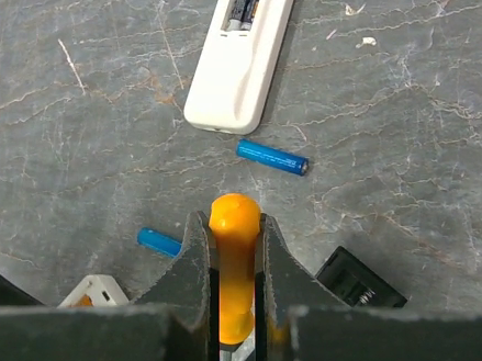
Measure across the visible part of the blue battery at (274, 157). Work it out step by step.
Actual size ≈ 4.3 cm
Opposite edges: (237, 146), (306, 168)
Size in pixels = sqrt((306 - 237)^2 + (168 - 146)^2) = 72 px
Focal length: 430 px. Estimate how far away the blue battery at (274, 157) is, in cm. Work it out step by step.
Distance from the camera = focal length * actual size / size in pixels = 430 * 4.3 / 72 = 25.7 cm
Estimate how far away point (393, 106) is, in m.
0.229
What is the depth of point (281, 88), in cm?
25.9
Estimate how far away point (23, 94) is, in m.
0.357
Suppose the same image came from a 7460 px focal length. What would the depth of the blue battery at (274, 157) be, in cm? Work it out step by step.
Distance from the camera = focal length * actual size / size in pixels = 7460 * 4.3 / 72 = 445.5 cm
